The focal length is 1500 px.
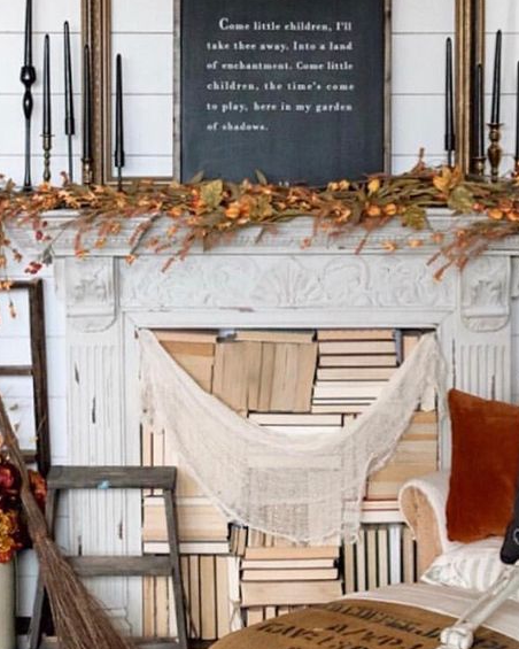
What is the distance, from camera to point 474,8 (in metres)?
3.89

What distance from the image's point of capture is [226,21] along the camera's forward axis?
3.88 metres

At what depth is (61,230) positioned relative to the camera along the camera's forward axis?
12.4 feet

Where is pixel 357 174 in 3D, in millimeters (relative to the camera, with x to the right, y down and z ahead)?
(254, -390, 3890)

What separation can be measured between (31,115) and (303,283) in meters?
0.83

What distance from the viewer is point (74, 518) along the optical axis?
12.9ft

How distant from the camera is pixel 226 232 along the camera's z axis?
12.4 ft

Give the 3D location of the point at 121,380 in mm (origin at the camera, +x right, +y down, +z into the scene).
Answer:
(-357, 145, 3907)

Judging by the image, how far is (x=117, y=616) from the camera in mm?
3975

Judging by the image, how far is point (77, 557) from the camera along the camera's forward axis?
12.8 feet

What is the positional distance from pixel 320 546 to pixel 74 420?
0.72 meters

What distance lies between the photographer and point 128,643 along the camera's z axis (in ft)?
12.5

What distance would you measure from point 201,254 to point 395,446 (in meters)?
0.71

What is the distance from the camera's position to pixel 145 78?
393 cm

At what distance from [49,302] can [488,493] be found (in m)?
1.28

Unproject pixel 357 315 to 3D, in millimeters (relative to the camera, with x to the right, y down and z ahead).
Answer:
(254, -24, 3881)

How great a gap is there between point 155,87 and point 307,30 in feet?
1.39

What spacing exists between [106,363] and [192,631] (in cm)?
74
